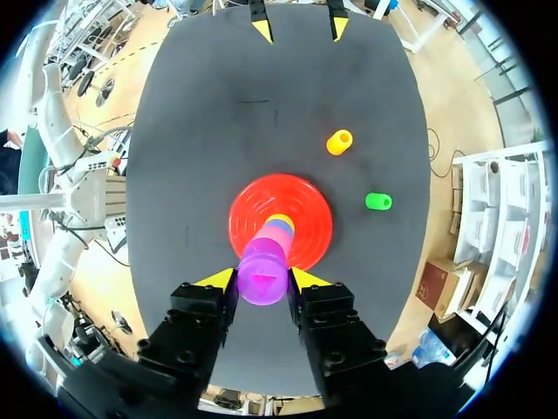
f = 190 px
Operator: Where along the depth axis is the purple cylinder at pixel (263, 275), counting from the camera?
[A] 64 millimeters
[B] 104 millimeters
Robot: [B] 104 millimeters
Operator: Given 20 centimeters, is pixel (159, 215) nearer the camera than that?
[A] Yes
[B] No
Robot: [B] No
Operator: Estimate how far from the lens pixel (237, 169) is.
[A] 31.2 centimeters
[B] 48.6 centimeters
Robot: [A] 31.2 centimeters
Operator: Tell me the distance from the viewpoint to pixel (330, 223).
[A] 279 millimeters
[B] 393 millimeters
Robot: [A] 279 millimeters
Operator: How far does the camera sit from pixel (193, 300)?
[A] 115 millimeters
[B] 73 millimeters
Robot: [B] 73 millimeters
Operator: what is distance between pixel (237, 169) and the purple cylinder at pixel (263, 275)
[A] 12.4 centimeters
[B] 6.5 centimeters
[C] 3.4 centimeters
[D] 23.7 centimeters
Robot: [D] 23.7 centimeters
